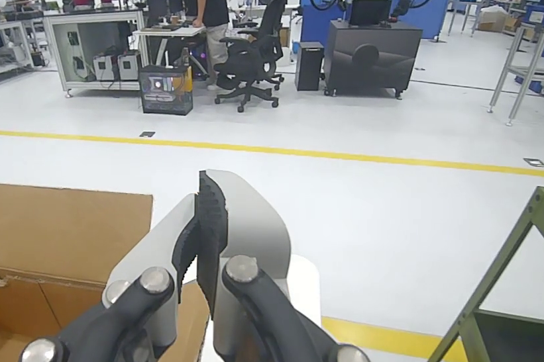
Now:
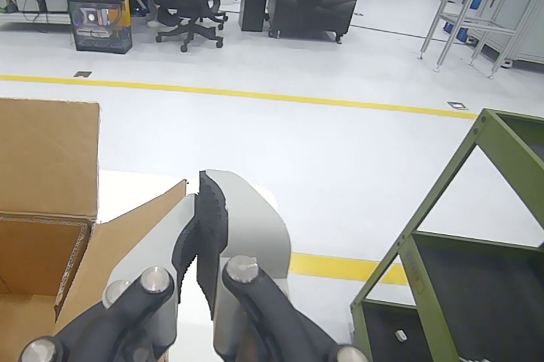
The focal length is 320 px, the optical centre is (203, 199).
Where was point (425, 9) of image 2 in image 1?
[493, 60]
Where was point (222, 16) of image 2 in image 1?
[279, 78]
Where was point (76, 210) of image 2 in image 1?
hidden
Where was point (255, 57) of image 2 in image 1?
[310, 115]
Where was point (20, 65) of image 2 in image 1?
[96, 126]
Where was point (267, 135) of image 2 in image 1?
[321, 193]
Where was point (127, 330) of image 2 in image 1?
on the gripper
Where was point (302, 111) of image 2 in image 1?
[358, 168]
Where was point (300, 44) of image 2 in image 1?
[356, 100]
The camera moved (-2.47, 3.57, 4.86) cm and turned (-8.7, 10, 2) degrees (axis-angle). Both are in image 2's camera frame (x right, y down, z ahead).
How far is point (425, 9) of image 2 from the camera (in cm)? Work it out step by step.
In image 1: (493, 60)
Lens distortion: too large to triangulate
Estimated depth: about 434.6 cm
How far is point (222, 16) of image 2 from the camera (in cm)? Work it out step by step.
In image 1: (279, 78)
Lens distortion: small
With the camera's turn undone = (279, 78) rotated by (8.7, -10, -2) degrees = (220, 21)
Shift in y = 21 - 16 = 5 px, too small to triangulate
Estimated depth: about 333.9 cm
